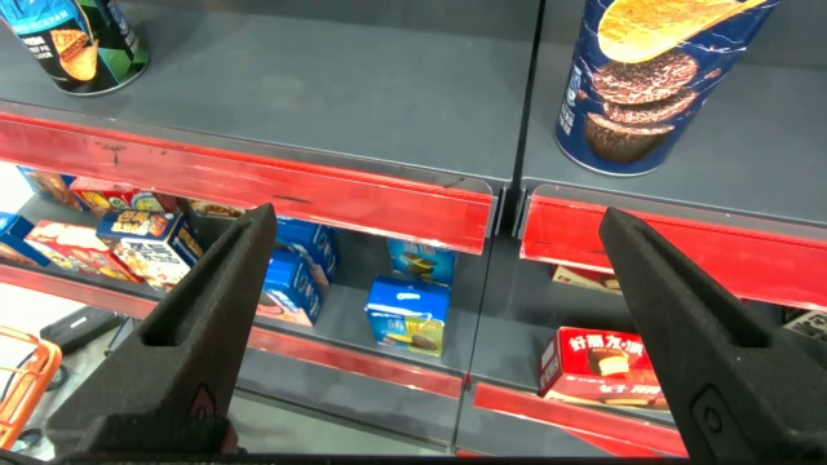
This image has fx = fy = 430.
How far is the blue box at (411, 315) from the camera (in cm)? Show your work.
Real size: about 9.8 cm
Edge pixels: (365, 309), (446, 321)
Size in pixels = sqrt((446 - 365)^2 + (321 - 309)^2) = 82 px
Distance = focal length * real size / size in pixels = 430 * 9.8 / 82 = 51.4 cm
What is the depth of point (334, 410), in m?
1.126
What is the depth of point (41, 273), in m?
0.699
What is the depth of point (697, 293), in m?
0.090
